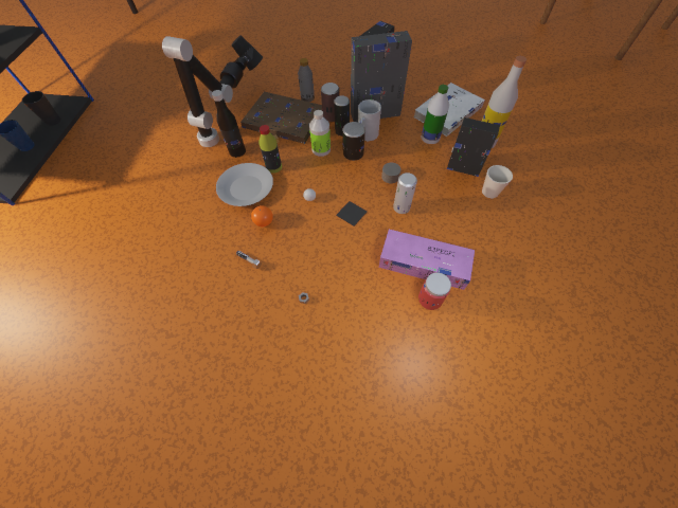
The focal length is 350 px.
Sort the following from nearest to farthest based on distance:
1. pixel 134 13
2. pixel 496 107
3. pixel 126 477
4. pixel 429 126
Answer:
pixel 126 477 → pixel 496 107 → pixel 429 126 → pixel 134 13

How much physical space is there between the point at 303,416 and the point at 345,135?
2.731 ft

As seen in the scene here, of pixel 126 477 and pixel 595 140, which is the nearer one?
pixel 126 477

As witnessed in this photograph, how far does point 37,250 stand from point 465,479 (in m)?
1.314

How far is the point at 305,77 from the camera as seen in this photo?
1.285 meters

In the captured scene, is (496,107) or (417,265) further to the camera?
(496,107)

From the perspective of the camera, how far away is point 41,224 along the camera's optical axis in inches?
43.03

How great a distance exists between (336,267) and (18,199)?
1090 mm

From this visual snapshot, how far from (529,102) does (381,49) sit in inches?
26.02

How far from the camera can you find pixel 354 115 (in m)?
1.282

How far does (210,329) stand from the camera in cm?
90.9

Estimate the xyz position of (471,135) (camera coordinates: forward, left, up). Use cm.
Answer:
(103.9, -39.9, 35.5)

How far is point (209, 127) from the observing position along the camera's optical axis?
3.935ft

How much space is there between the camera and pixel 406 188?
0.980 metres

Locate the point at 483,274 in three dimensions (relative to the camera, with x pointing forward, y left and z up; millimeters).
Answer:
(974, -407, -58)

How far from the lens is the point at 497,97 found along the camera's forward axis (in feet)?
3.501

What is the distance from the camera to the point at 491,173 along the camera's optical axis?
108.9 centimetres
